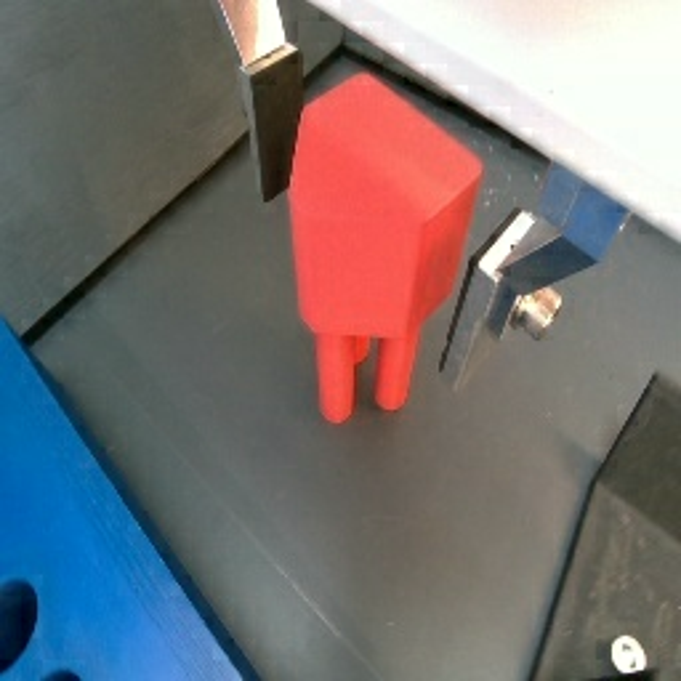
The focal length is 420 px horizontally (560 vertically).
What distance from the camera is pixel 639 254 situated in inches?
9.44

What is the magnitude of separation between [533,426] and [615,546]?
0.047m

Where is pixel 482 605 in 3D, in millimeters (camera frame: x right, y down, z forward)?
(59, 77, 162)

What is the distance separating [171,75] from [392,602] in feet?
0.814

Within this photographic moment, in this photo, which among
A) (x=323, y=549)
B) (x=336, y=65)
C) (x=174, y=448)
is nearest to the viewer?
(x=323, y=549)

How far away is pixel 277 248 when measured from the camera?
24.5 centimetres

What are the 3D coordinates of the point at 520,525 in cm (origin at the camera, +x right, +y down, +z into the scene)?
(7.9, 5.8, 17.5)

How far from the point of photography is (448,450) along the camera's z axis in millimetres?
189

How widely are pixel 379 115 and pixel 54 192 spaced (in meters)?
0.183

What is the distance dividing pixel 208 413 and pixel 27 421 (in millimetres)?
73

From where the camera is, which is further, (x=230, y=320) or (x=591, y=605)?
(x=230, y=320)

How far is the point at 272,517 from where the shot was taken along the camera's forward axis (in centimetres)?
17.8

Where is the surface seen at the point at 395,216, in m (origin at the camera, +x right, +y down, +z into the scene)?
(0.017, -0.026, 0.114)

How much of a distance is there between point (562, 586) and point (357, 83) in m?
0.159

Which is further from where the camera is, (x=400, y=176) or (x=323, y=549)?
(x=323, y=549)

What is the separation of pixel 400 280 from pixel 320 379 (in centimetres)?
6.5

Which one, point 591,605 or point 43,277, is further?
point 43,277

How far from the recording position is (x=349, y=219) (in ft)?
0.387

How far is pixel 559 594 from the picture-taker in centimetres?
15.8

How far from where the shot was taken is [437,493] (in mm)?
181

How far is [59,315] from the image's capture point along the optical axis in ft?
0.741

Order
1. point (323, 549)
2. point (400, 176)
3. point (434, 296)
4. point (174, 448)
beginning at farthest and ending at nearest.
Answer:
point (174, 448)
point (323, 549)
point (434, 296)
point (400, 176)

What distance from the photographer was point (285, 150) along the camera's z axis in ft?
0.500
